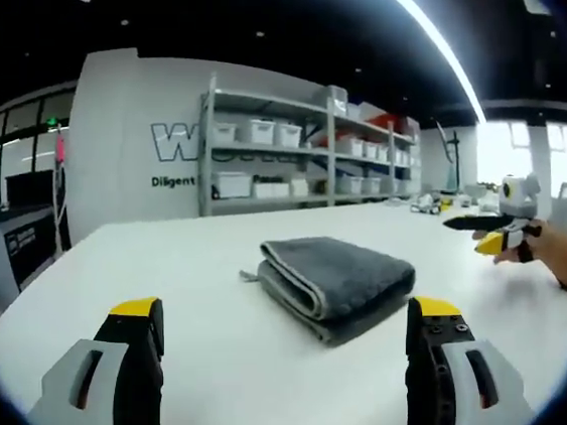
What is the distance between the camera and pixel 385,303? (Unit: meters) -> About 0.21 m.
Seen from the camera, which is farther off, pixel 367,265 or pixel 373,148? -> Pixel 373,148 is more distant.
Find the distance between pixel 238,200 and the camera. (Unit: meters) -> That's 2.17 m.
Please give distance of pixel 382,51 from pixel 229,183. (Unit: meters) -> Best guess: 2.79 m.
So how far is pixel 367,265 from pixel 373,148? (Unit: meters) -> That's roughly 3.31 m.
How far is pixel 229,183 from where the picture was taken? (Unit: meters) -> 2.21 m.
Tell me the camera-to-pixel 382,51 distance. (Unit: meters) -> Around 2.16 m.
